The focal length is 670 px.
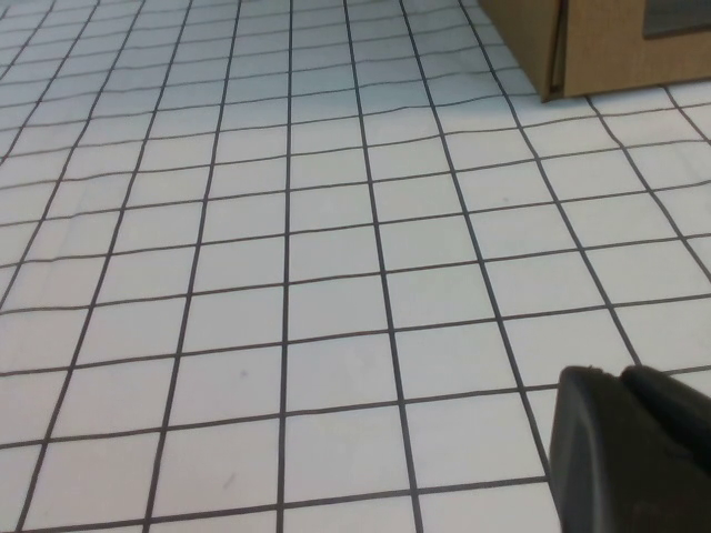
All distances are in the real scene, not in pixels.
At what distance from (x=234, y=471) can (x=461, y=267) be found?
14.3cm

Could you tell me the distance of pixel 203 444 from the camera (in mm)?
269

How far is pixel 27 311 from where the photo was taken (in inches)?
13.43

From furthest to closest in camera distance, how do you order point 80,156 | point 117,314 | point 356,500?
point 80,156, point 117,314, point 356,500

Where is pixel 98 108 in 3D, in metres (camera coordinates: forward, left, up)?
(0.501, 0.191, 0.122)

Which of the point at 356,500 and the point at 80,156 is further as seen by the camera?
the point at 80,156

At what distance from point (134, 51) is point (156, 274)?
0.30 m

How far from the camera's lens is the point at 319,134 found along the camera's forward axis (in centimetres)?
43.6

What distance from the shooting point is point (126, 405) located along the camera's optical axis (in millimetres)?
288

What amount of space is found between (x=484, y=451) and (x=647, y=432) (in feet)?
0.54

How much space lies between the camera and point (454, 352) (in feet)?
0.95

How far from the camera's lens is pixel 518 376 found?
27.6 centimetres

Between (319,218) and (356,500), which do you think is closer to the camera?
(356,500)

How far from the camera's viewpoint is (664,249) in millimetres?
320

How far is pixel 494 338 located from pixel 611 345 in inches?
1.85

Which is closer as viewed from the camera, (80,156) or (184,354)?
(184,354)

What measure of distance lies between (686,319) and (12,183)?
0.40 meters

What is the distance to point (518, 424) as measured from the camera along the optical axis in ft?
0.85

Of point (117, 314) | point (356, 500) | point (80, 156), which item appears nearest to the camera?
point (356, 500)

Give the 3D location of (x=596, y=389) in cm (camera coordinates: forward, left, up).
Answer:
(10.6, -3.7, -1.8)

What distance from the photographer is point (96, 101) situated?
1.672 feet

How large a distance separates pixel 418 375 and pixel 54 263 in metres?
0.21

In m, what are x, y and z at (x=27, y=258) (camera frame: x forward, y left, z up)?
(0.374, 0.182, 0.008)
